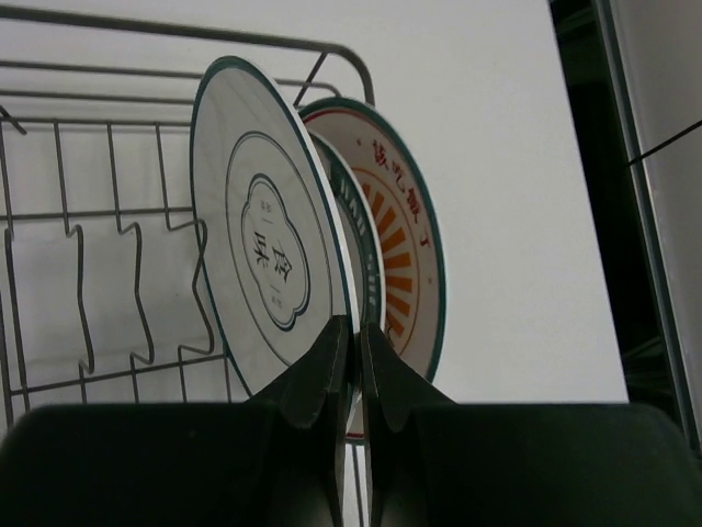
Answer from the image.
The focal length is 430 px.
measured distance pixel (86, 35) to the white plate seen at (404, 247) (inches) = 11.2
measured distance pixel (558, 154) to the pale grey plate seen at (270, 251) (inches) = 16.4
measured distance pixel (391, 131) to pixel (533, 121) (inches) = 13.4
measured distance pixel (138, 266) to pixel (551, 30) (inches) = 19.7
camera distance difference pixel (138, 266) vs the pale grey plate seen at (270, 251) (inches) = 4.8
depth order pixel (551, 30) vs the white plate seen at (404, 247) - farther = pixel (551, 30)
